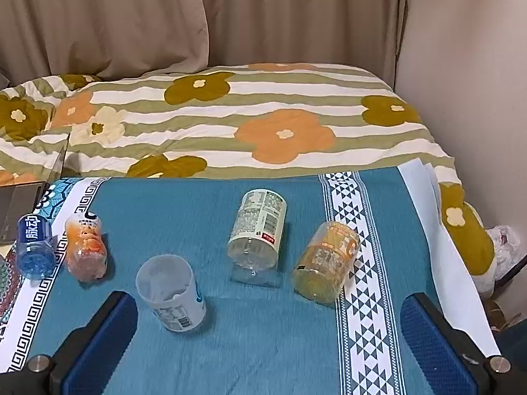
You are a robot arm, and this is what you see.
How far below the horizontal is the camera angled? approx. 44 deg
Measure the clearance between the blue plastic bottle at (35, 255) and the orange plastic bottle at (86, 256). approx. 3 centimeters
